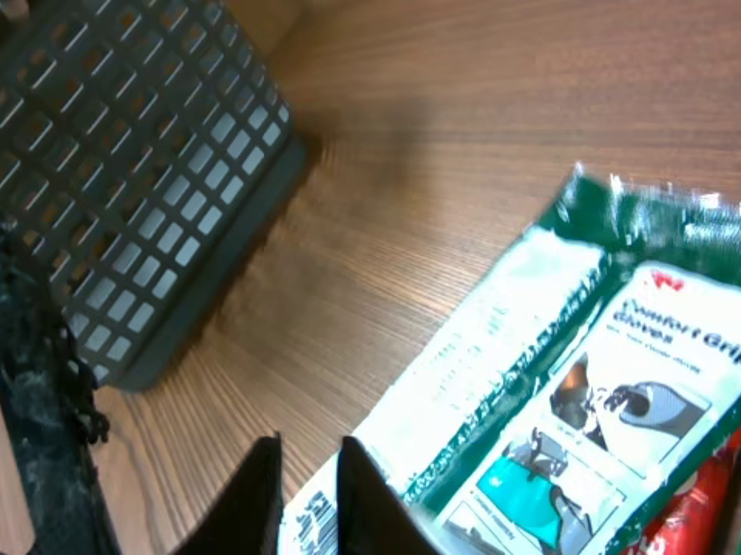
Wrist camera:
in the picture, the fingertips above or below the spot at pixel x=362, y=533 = above
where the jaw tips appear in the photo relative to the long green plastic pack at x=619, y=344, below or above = below
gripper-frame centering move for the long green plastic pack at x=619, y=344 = 137 mm right, 48 mm down
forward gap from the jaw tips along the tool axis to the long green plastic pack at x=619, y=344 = 117 mm
